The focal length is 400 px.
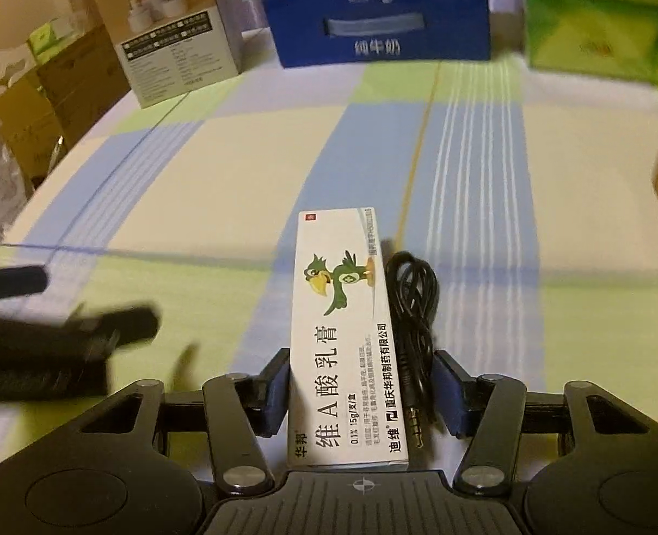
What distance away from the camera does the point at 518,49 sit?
1.138 feet

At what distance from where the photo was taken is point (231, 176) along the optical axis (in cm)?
29.5

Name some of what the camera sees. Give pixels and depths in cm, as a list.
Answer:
- white ointment box (346, 342): 13.5 cm

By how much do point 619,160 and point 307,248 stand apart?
0.729ft

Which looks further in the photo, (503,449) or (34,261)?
(34,261)

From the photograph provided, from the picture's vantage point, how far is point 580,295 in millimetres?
170

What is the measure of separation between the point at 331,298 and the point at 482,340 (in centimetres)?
7.4

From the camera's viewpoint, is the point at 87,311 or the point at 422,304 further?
the point at 87,311

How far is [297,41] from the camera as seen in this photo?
1.255ft

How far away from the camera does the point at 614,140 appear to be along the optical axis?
23.3 centimetres

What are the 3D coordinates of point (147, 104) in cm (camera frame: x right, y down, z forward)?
(-22.6, -19.7, 43.8)

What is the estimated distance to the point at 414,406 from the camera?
13.8 cm

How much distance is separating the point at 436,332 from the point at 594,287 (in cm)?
8.4

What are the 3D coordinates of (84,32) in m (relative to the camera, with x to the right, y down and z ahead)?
(-0.802, -0.736, 0.970)

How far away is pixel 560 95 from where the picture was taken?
0.922ft

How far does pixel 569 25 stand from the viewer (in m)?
0.268

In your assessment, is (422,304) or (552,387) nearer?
(552,387)

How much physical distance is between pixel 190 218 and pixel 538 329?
230mm
